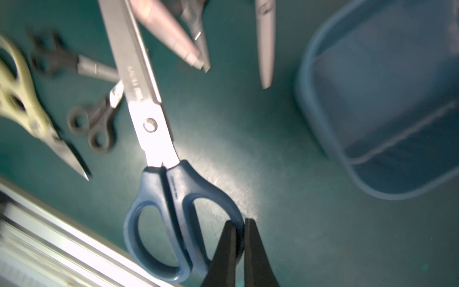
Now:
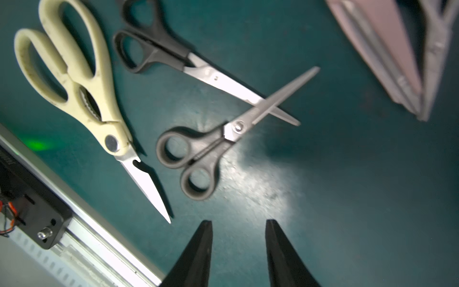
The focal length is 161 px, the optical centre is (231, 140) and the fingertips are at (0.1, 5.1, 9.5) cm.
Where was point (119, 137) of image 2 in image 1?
[40, 121]
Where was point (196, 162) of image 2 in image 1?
[94, 125]
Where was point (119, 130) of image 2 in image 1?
[40, 116]
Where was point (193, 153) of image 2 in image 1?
[91, 119]
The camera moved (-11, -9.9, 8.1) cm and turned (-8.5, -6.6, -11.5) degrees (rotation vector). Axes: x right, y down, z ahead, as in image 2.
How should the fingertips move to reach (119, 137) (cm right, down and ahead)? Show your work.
In image 1: (40, 121)
Lens distortion: small
Without the rotation = (40, 121) rotated by (8.5, 6.6, 11.5) degrees = (82, 66)
Parallax in y = 66 - 137 = -71 px
Pixels from centre = 66 - 140 = -74 px
Depth = (focal length * move down - pixels from centre * move ahead) / parallax = (161 * (-9.9) - (-74) * 8.1) / (-71) = (-1593.9 - (-599.4)) / (-71) = -994.5 / (-71) = 14.0 cm
Right of the camera = (x - centre x) * depth / focal length = (119 - 231) * 14.0 / 161 = -9.7 cm
Down from the camera = (y - centre y) * depth / focal length = (137 - 140) * 14.0 / 161 = -0.3 cm
From the fingertips = (right, down, depth) - fingertips = (-9.7, -0.3, 14.0) - (0.1, 5.1, 9.5) = (-9.8, -5.4, 4.5) cm
Would the fingertips close on that exact spot? no
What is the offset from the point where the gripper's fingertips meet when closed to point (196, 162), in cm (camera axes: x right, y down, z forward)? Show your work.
In image 1: (94, 125)
Lens distortion: small
Without the rotation = (94, 125) rotated by (8.5, 6.6, 11.5) degrees = (127, 79)
Parallax in y = 79 - 162 = -83 px
Pixels from centre = 79 - 140 = -61 px
Depth = (focal length * move down - pixels from centre * move ahead) / parallax = (161 * (-9.9) - (-61) * 8.1) / (-83) = (-1593.9 - (-494.1)) / (-83) = -1099.8 / (-83) = 13.3 cm
Right of the camera = (x - centre x) * depth / focal length = (196 - 231) * 13.3 / 161 = -2.9 cm
Down from the camera = (y - centre y) * depth / focal length = (162 - 140) * 13.3 / 161 = 1.8 cm
From the fingertips = (right, down, depth) - fingertips = (-2.9, 1.8, 13.3) - (0.1, 5.1, 9.5) = (-3.0, -3.3, 3.8) cm
Would the fingertips close on that exact spot? no
